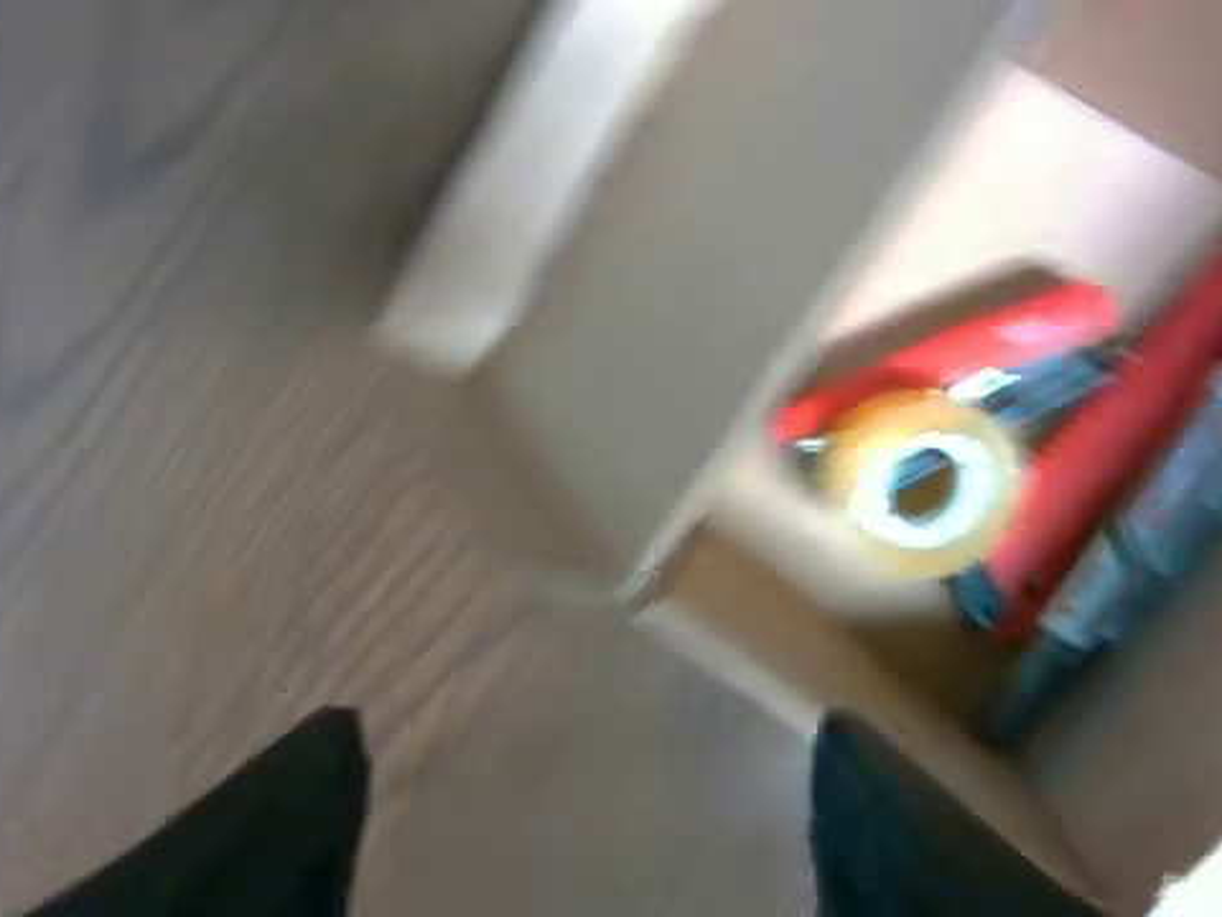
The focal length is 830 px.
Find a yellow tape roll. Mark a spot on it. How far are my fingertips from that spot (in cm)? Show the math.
Where the fingertips would meet: pixel (573, 752), depth ≈ 9.5 cm
Yellow tape roll: pixel (925, 526), depth ≈ 26.4 cm
Ahead = object depth - fingertip depth = 26.4 - 9.5 = 16.9 cm
Right of the fingertips ≈ 11.1 cm
Down from the fingertips ≈ -1.2 cm
Distance = sqrt(ahead^2 + right^2 + down^2) = sqrt(16.9^2 + 11.1^2 + (-1.2)^2) = 20.3 cm
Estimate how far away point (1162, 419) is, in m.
0.256
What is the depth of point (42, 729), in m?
0.374
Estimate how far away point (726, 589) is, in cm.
23.5
